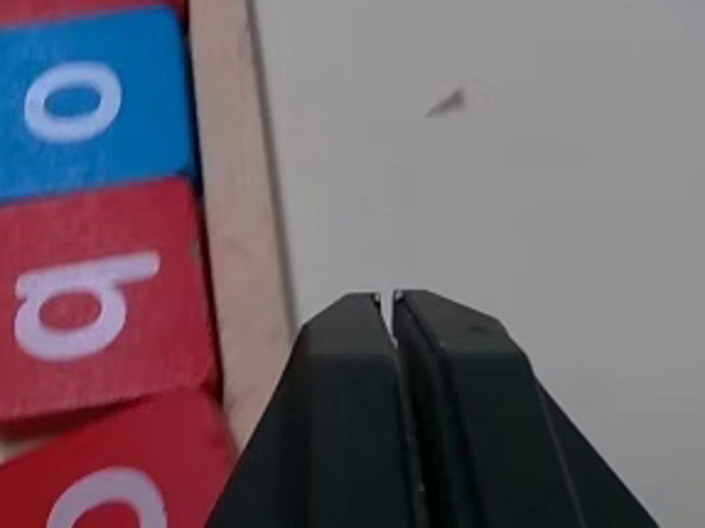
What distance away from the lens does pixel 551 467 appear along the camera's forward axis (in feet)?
0.228

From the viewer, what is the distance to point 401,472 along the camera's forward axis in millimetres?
69

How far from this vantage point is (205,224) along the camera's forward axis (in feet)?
0.461

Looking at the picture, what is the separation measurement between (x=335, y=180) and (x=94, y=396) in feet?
0.164

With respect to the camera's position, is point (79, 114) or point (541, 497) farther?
point (79, 114)

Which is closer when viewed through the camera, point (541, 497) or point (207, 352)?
point (541, 497)

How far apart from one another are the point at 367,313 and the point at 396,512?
28 mm

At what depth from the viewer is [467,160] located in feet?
0.492

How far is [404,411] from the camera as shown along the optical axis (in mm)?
75

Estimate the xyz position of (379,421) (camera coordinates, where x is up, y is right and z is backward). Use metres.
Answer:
(-0.012, 0.002, -0.073)

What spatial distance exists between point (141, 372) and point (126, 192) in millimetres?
28

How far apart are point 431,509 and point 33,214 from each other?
86 mm

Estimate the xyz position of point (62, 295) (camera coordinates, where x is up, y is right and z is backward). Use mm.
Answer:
(-4, -39, -129)

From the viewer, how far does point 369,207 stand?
14.7cm

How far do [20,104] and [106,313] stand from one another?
3.9 cm

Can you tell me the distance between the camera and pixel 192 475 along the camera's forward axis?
0.375 ft

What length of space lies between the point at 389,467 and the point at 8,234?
8.4cm

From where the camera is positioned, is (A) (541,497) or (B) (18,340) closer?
(A) (541,497)

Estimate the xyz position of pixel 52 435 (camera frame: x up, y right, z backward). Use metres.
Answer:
(-0.022, -0.038, -0.121)

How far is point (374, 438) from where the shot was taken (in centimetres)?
7.1

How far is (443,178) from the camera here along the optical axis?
0.149 m
